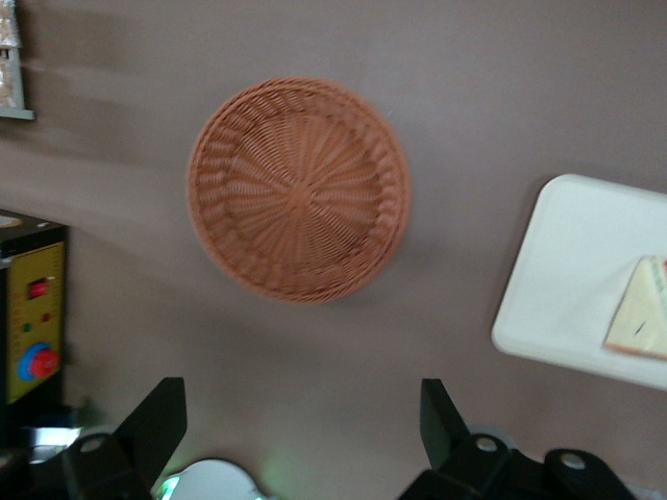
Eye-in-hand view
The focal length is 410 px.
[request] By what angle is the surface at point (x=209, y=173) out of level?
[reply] Around 58 degrees.
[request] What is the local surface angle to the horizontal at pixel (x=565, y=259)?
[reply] Around 0 degrees.
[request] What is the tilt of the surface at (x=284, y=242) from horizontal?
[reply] Around 2 degrees.
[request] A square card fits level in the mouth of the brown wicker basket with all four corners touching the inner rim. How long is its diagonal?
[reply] Around 27.5 cm.
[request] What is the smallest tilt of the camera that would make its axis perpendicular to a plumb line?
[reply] Around 75 degrees.
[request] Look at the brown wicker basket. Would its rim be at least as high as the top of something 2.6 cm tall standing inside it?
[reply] Yes.
